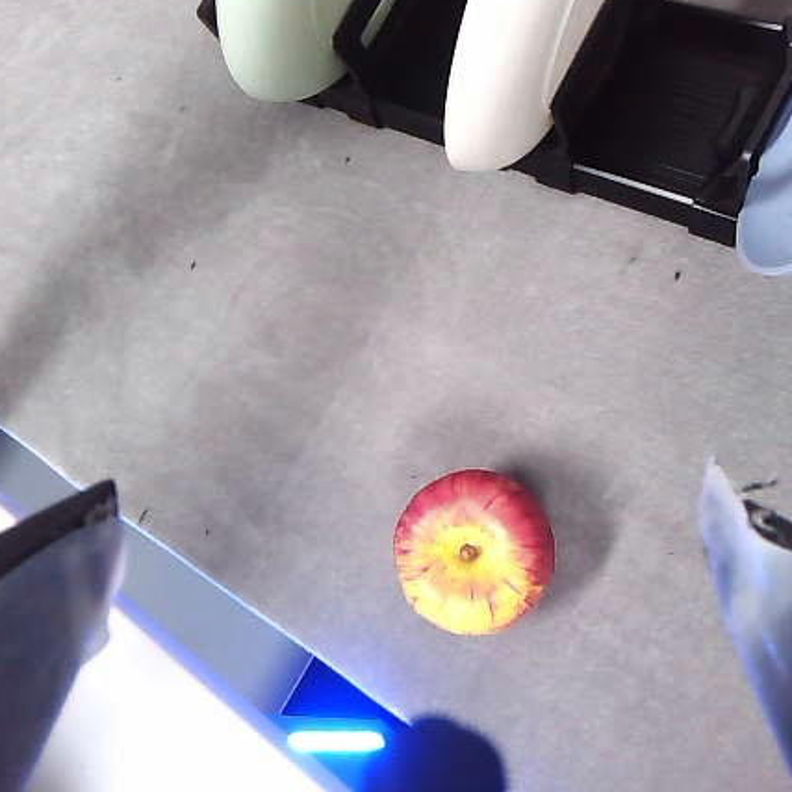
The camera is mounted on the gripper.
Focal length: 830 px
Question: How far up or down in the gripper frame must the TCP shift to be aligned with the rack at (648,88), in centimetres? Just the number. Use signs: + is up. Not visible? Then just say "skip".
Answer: +3.7

